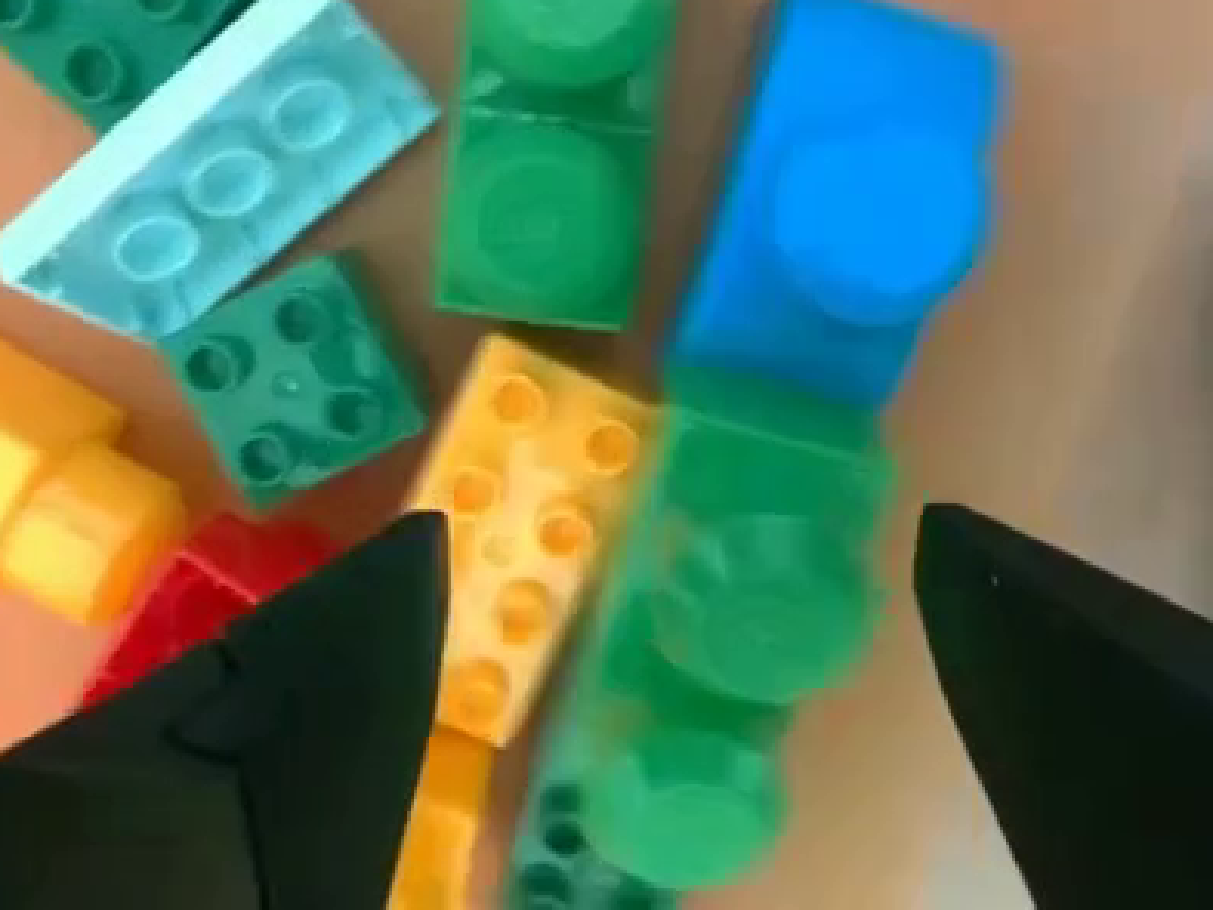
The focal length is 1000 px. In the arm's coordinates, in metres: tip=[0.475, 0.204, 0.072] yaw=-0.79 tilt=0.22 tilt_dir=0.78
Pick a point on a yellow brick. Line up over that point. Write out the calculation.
Yellow brick: pixel (520, 525)
Going straight down, the gripper lands at: (666, 500)
Error right in the image ≈ -0.020 m
Error up in the image ≈ -0.012 m
Image right, in the arm's axes = (cos(yaw), sin(yaw)) = (cos(-0.79), sin(-0.79)) = (0.704, -0.710)
Image up, in the arm's axes = (-sin(yaw), cos(yaw)) = (0.710, 0.704)
Move = error right · image right + error up · image up = -0.020 · (0.704, -0.710) + (-0.012) · (0.710, 0.704) = (-0.023, 0.006) m
New position = tip + move = (0.475, 0.204) + (-0.023, 0.006) = (0.452, 0.210) m
Length of the move = √((-0.023)² + 0.006²) = 0.024 m
Lined up before moving (within 0.02 m)? 0.024 ≥ 0.02, so no
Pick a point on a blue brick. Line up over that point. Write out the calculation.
Blue brick: pixel (841, 183)
Going straight down, the gripper lands at: (666, 500)
Error right in the image ≈ 0.020 m
Error up in the image ≈ 0.038 m
Image right, in the arm's axes = (cos(yaw), sin(yaw)) = (cos(-0.79), sin(-0.79)) = (0.704, -0.710)
Image up, in the arm's axes = (-sin(yaw), cos(yaw)) = (0.710, 0.704)
Move = error right · image right + error up · image up = 0.020 · (0.704, -0.710) + 0.038 · (0.710, 0.704) = (0.041, 0.013) m
New position = tip + move = (0.475, 0.204) + (0.041, 0.013) = (0.516, 0.217) m
Length of the move = √(0.041² + 0.013²) = 0.043 m
Lined up before moving (within 0.02 m)? 0.043 ≥ 0.02, so no
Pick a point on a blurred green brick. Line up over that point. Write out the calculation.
Blurred green brick: pixel (717, 615)
Going straight down, the gripper lands at: (666, 500)
Error right in the image ≈ 0.006 m
Error up in the image ≈ -0.013 m
Image right, in the arm's axes = (cos(yaw), sin(yaw)) = (cos(-0.79), sin(-0.79)) = (0.704, -0.710)
Image up, in the arm's axes = (-sin(yaw), cos(yaw)) = (0.710, 0.704)
Move = error right · image right + error up · image up = 0.006 · (0.704, -0.710) + (-0.013) · (0.710, 0.704) = (-0.005, -0.013) m
New position = tip + move = (0.475, 0.204) + (-0.005, -0.013) = (0.470, 0.191) m
Length of the move = √((-0.005)² + (-0.013)²) = 0.014 m
Lined up before moving (within 0.02 m)? 0.014 < 0.02, so yes
